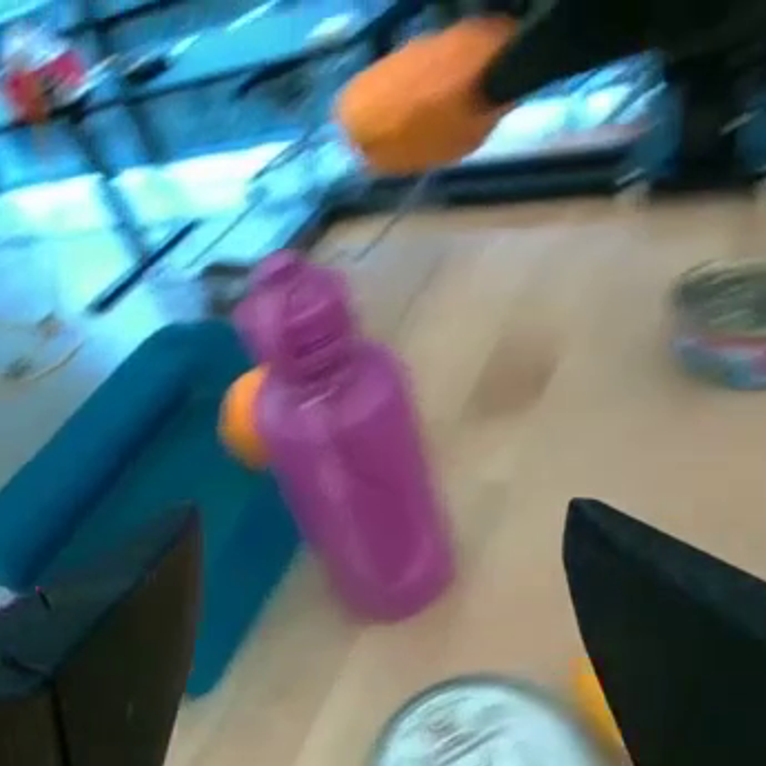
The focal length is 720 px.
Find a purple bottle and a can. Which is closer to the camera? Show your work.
Purple bottle: pixel (338, 429), depth: about 29.8 cm
Can: pixel (753, 303), depth: about 41.9 cm
Depths: 29.8 < 41.9
Answer: purple bottle
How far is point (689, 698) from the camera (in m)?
0.076
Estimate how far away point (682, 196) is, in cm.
61.2
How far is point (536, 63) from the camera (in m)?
0.309
